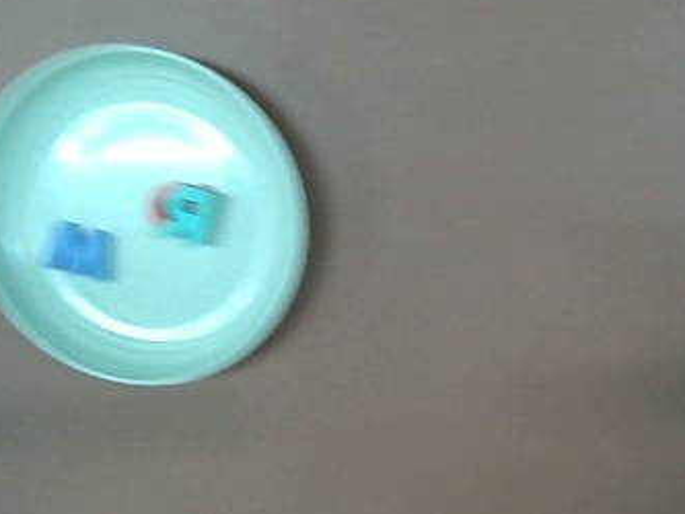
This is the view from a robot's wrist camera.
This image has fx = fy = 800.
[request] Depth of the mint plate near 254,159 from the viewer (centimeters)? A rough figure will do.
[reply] 49 centimeters
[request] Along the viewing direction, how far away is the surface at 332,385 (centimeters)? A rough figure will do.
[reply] 51 centimeters
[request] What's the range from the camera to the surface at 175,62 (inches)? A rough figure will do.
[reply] 19 inches
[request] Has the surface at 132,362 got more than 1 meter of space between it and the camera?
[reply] no
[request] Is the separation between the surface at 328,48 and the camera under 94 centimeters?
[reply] yes
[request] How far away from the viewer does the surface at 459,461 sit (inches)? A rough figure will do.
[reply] 20 inches
